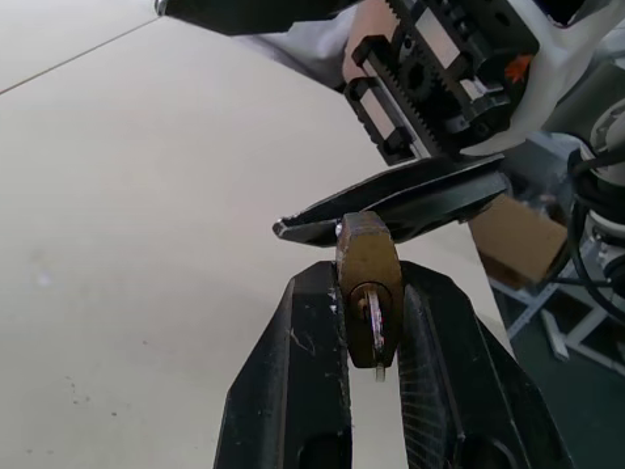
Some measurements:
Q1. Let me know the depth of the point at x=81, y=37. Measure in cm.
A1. Around 45.5 centimetres

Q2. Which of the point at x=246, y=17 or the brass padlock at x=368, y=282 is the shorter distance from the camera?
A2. The brass padlock at x=368, y=282

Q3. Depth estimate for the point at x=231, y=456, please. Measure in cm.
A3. Around 6.0 centimetres

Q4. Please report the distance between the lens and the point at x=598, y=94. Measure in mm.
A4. Around 228 millimetres

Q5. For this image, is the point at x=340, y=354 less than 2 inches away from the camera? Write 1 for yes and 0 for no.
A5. 0

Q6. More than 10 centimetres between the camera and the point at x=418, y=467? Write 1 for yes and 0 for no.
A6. 0

